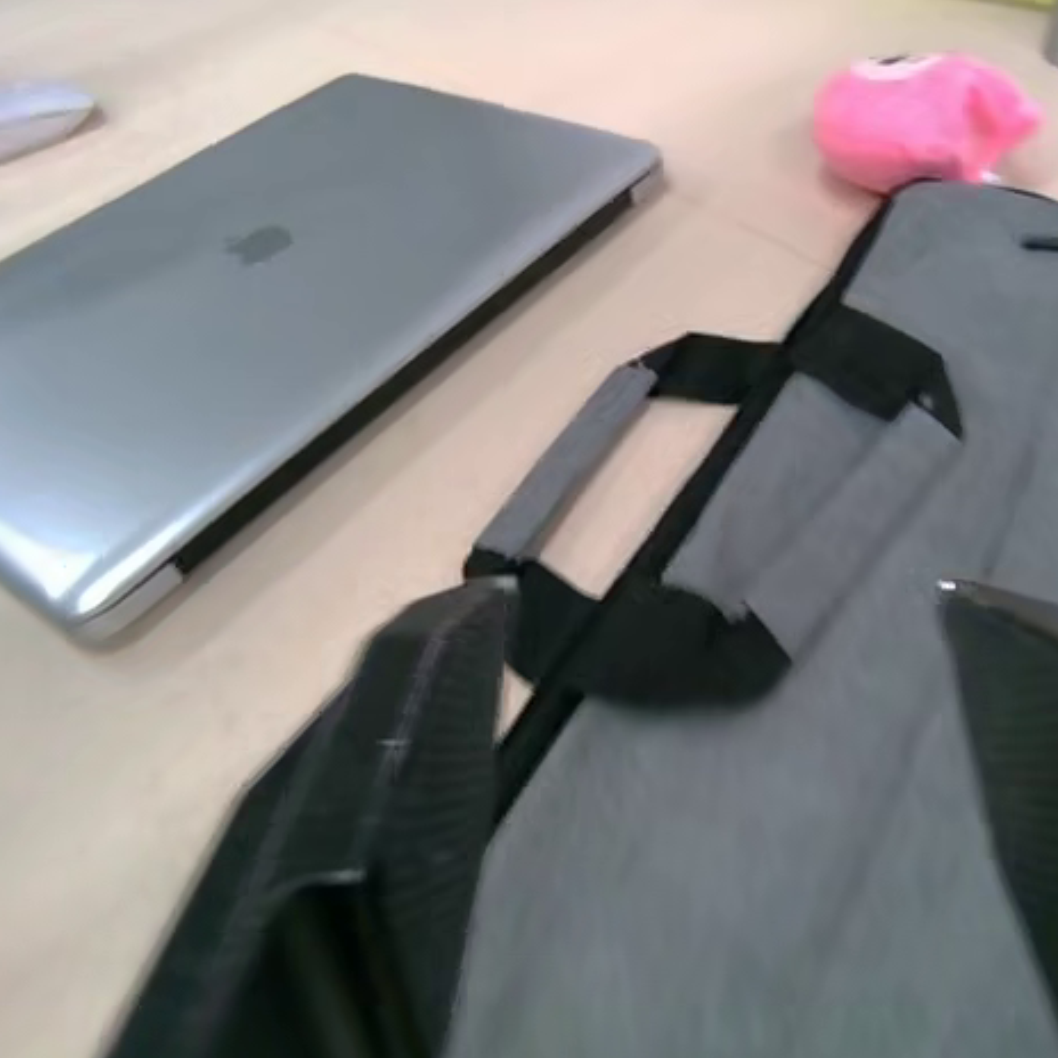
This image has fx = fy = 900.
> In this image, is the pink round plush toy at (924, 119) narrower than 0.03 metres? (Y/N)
N
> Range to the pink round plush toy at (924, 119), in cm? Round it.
The camera is 38 centimetres from the pink round plush toy at (924, 119).
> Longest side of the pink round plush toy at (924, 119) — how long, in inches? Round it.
I'd say 4 inches.
